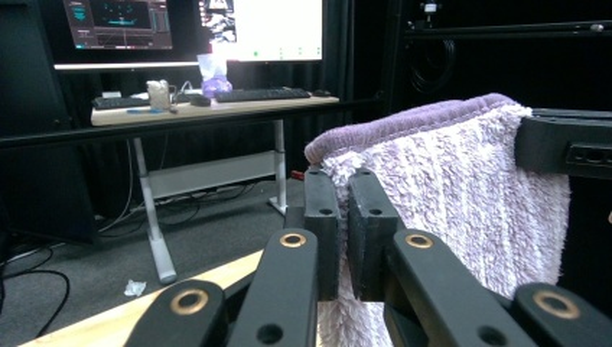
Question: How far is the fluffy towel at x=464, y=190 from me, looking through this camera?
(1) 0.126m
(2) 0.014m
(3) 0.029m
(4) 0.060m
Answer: (1) 0.126m

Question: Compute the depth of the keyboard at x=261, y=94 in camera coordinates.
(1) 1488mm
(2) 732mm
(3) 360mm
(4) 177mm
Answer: (1) 1488mm

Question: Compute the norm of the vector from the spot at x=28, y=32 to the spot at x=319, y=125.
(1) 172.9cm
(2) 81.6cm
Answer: (1) 172.9cm

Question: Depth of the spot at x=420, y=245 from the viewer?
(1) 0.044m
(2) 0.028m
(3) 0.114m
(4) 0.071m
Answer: (4) 0.071m

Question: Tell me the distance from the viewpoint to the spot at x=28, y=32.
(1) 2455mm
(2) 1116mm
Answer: (2) 1116mm

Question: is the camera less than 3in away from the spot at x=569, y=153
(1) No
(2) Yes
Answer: (1) No

